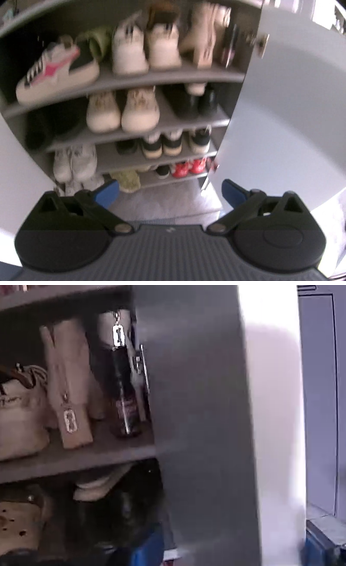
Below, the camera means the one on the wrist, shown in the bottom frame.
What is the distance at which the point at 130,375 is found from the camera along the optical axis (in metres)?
0.535

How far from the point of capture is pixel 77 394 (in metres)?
0.540

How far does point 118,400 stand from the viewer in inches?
21.10

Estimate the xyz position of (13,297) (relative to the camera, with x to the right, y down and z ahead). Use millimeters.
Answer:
(-211, -168, 455)

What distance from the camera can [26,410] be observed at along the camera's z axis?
542mm

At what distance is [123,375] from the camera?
530 mm

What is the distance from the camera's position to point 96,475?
55.1 centimetres

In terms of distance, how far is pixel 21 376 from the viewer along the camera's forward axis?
0.546 metres

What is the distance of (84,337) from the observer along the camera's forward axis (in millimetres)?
546

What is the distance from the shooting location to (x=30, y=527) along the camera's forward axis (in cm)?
54.8
